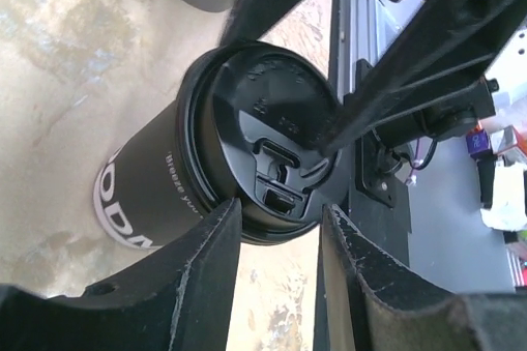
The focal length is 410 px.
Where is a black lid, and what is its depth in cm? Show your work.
Position in the image: (269, 103)
Endpoints: (259, 43), (282, 240)
Apparent size = √((282 − 259)² + (240 − 43)²) = 198 px
Actual size ≈ 8.7 cm
Depth = focal length × actual size ÷ apparent size = 410 × 8.7 ÷ 198 = 18.0 cm
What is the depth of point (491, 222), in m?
0.740
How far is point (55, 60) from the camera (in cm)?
23.5
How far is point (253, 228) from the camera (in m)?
0.159
